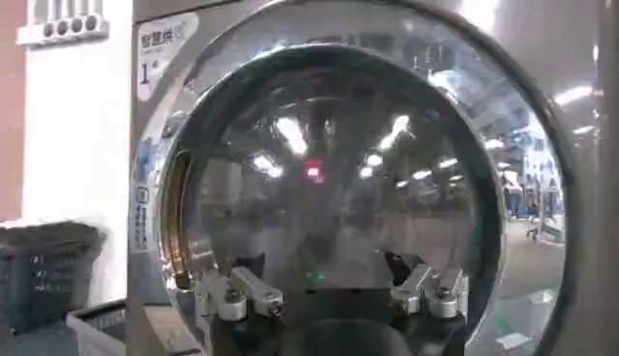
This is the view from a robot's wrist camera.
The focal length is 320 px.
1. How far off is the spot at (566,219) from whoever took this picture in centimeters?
~35.3 centimetres
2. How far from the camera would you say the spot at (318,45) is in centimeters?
~42.7 centimetres
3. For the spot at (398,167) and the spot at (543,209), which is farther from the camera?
the spot at (398,167)
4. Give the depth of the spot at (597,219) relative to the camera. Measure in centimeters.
~34.8 centimetres
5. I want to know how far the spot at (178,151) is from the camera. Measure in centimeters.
~48.1 centimetres
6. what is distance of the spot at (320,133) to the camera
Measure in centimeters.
~47.1 centimetres
